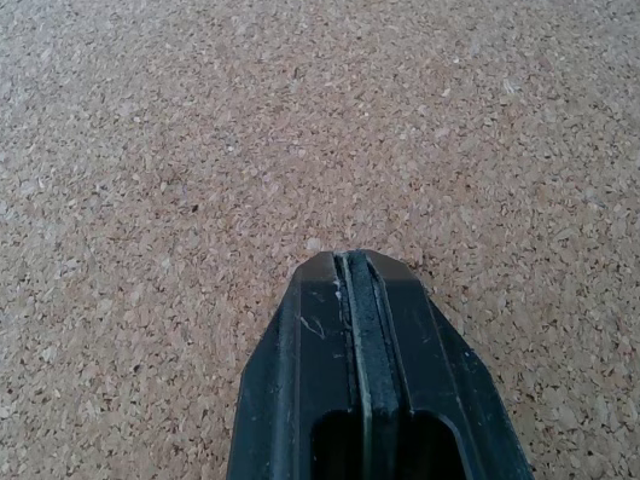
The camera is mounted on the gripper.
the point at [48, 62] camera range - 0.141 m
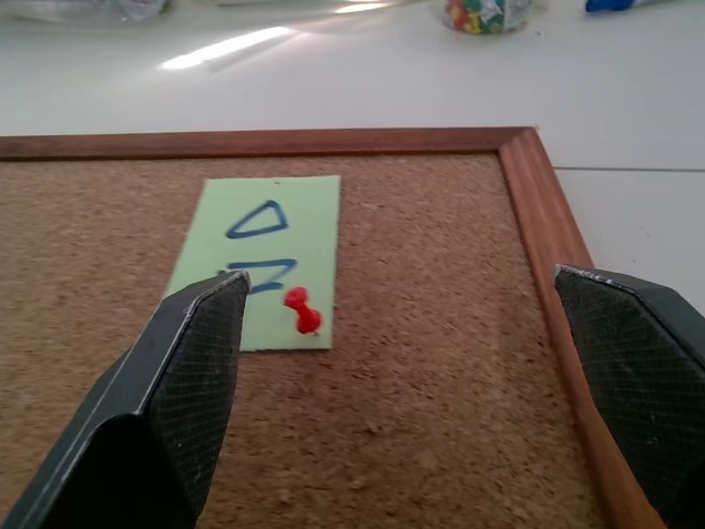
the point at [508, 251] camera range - 0.153 m
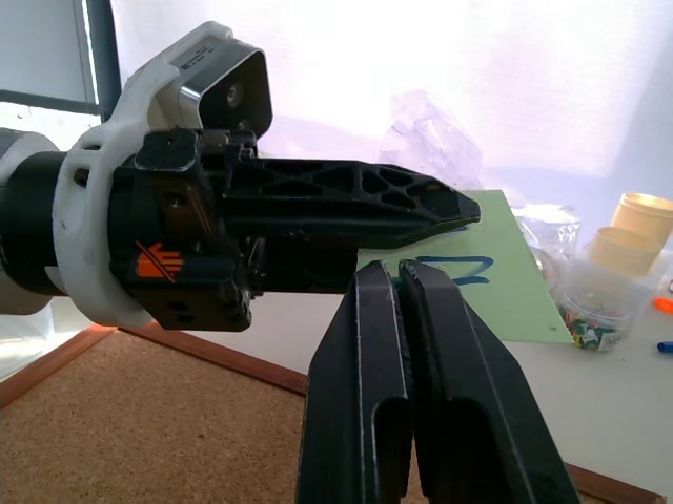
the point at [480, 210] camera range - 0.136 m
